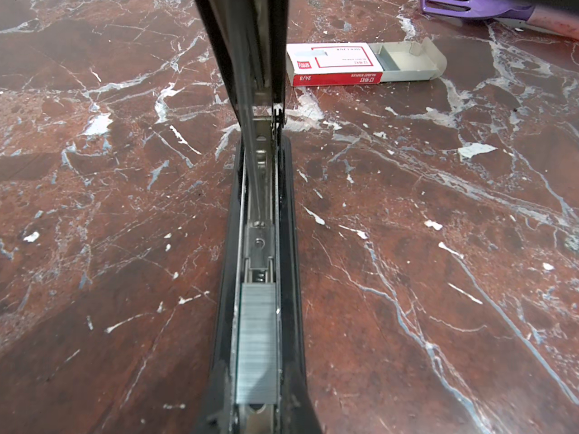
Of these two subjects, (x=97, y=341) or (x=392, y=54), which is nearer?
(x=97, y=341)

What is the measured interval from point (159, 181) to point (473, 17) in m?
0.333

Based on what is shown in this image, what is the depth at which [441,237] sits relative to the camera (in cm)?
16.9

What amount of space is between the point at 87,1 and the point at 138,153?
0.683 feet

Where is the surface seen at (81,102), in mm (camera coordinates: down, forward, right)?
(-72, 190, -141)

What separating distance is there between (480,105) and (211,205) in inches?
8.39

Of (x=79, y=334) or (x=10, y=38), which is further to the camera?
(x=10, y=38)

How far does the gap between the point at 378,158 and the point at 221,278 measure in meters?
0.120

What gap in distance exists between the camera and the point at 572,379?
13.8 cm

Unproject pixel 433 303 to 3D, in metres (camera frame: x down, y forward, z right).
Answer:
(0.037, 0.147, 0.065)

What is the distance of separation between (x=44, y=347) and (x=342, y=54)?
249 mm

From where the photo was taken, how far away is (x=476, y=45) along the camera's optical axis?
11.57 inches

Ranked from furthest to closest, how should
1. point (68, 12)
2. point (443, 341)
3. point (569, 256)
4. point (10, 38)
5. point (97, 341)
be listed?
point (68, 12) → point (10, 38) → point (569, 256) → point (443, 341) → point (97, 341)

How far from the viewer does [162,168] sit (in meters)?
0.169

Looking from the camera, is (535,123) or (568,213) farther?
(535,123)

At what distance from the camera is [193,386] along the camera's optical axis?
11.4 cm

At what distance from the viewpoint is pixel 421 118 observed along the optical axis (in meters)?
0.224

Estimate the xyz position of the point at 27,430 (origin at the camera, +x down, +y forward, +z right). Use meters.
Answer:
(0.069, 0.099, -0.091)

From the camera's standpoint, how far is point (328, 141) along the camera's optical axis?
0.199m

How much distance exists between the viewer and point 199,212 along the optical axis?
0.514 feet

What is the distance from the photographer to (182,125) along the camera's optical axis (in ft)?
0.623

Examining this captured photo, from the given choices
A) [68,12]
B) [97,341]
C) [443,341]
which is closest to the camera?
[97,341]

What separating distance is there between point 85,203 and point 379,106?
0.654ft
